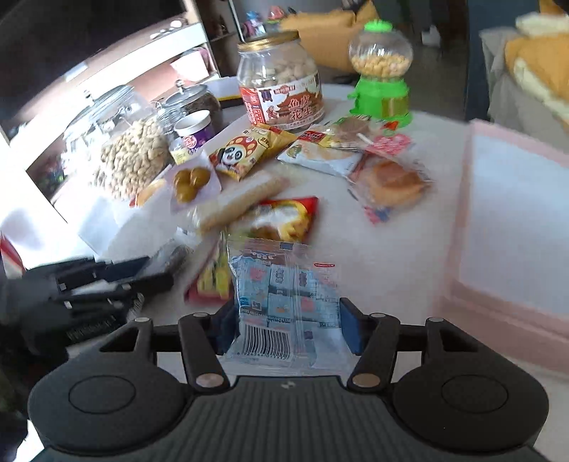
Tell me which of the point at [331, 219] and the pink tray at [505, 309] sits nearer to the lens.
Looks like the pink tray at [505, 309].

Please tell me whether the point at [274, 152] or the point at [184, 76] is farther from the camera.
The more distant is the point at [184, 76].

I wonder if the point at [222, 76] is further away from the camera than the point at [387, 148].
Yes

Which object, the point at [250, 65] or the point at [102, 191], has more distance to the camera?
The point at [102, 191] is deeper.

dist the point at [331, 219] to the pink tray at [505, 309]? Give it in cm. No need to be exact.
Just about 17 cm.

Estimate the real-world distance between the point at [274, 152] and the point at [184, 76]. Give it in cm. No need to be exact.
Somewhere around 210 cm.

